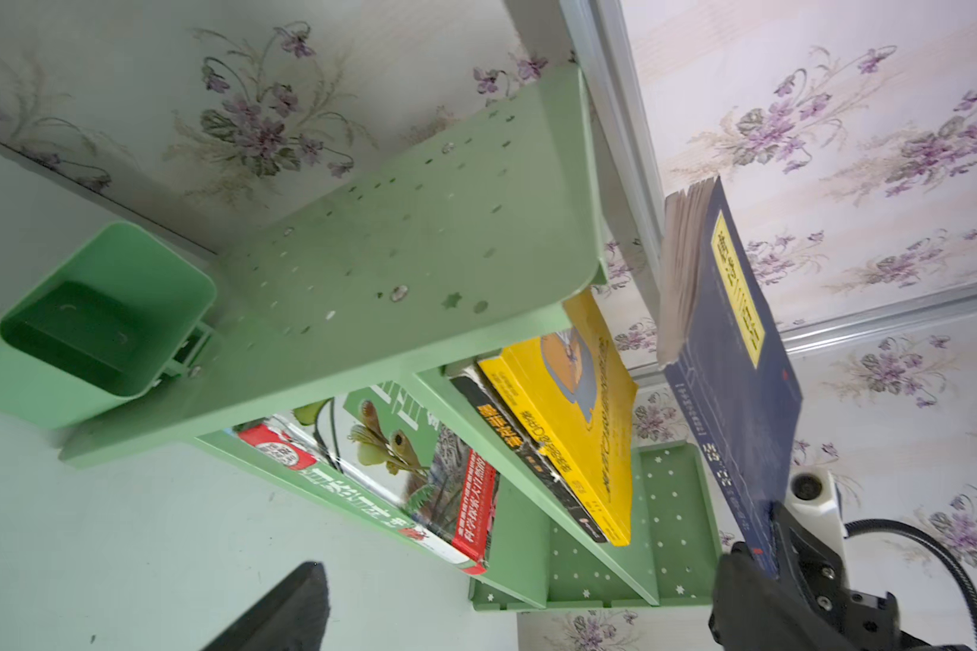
[request] Report the yellow label at (736, 286)'s offset above or below the gripper's aim line in the gripper's frame. Report lengths in inches.
[reply] 0.5 inches up.
